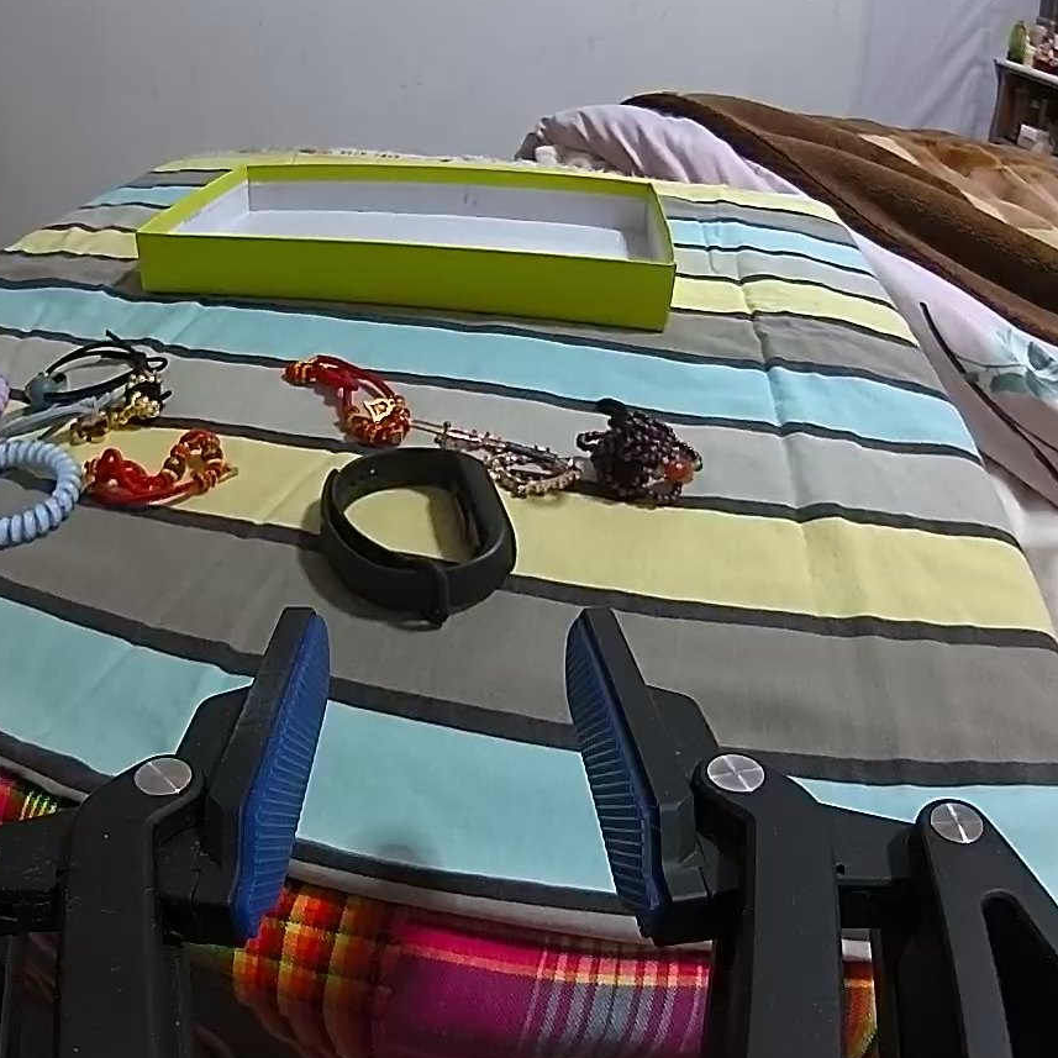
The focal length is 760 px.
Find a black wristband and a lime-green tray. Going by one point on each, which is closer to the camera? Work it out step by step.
Black wristband: pixel (409, 583), depth ≈ 20.4 cm
Lime-green tray: pixel (573, 270), depth ≈ 34.2 cm
Depths: 20.4 < 34.2
Answer: black wristband
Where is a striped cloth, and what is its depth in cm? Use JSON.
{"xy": [841, 594], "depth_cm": 20.8}
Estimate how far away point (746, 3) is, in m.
1.46
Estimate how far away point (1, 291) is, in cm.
40.2
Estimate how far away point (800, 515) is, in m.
0.24
